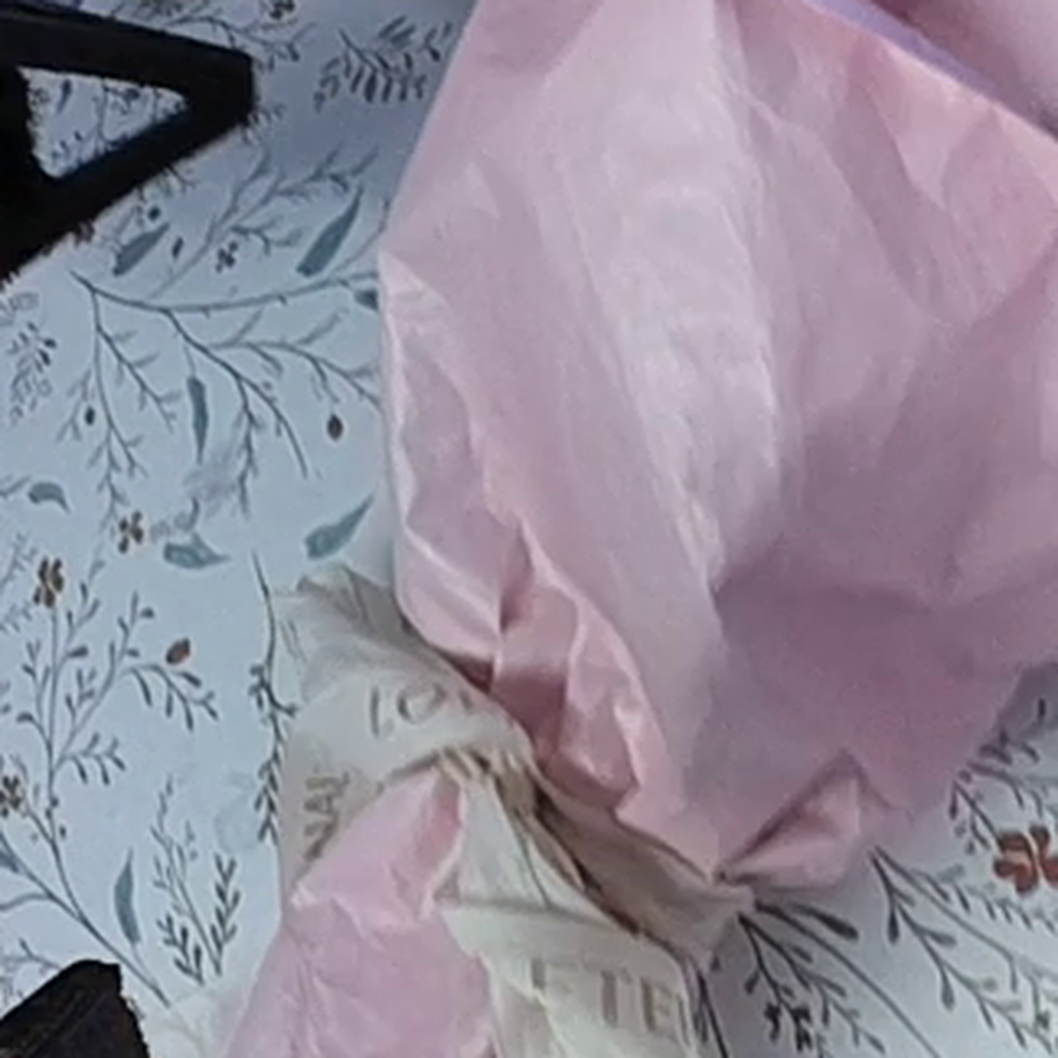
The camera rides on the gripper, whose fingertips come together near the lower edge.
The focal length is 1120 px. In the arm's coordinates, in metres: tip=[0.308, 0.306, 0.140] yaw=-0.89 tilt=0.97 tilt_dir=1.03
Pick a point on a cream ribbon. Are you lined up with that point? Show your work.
Cream ribbon: at (599, 1020)
Going straight down, the gripper lands at: (909, 975)
Gap right in the picture ≈ -0.029 m
Gap up in the picture ≈ -0.002 m
Picture right, in the arm's axes = (cos(yaw), sin(yaw)) = (cos(-0.89), sin(-0.89)) = (0.629, -0.777)
Picture up, in the arm's axes = (-sin(yaw), cos(yaw)) = (0.777, 0.629)
Move = gap right * picture right + gap up * picture up = -0.029 * (0.629, -0.777) + (-0.002) * (0.777, 0.629) = (-0.020, 0.021) m
Goal = tip + move = (0.308, 0.306) + (-0.020, 0.021) = (0.288, 0.327) m
Distance to move = sqrt((-0.020)^2 + 0.021^2) = 0.029 m
Lined up (within 0.02 m)? 0.029 >= 0.02, so no
